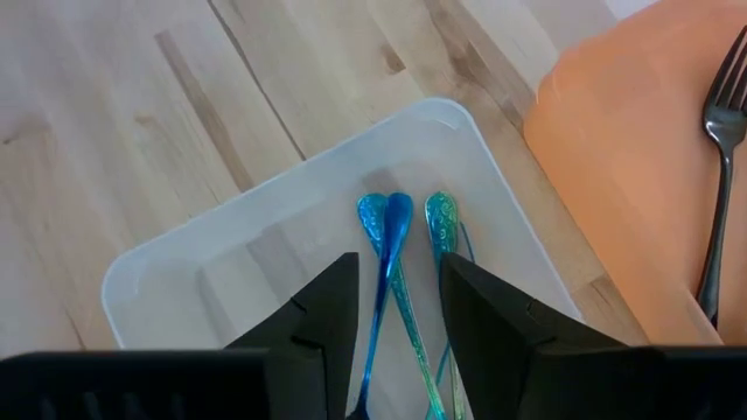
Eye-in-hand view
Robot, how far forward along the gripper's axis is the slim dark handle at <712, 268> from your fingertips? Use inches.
Roughly 3.8 inches
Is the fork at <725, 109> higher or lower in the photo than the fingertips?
Higher
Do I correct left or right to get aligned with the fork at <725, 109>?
Right
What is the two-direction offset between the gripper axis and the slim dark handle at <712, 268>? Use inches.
Right 7.3 inches / down 2.1 inches
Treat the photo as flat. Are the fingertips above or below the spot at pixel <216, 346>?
Above
